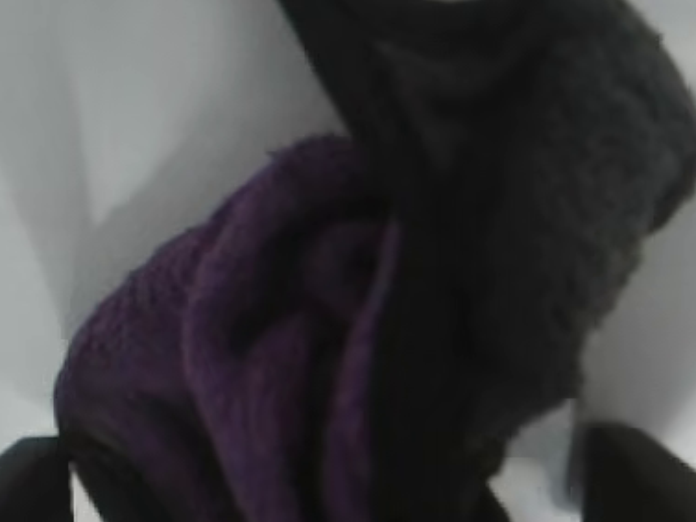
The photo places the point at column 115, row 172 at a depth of 13.4 centimeters.
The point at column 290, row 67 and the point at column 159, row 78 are 1.9 centimeters apart.
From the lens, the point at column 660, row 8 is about 10.9 centimeters away.
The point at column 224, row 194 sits 13.0 centimeters from the camera.
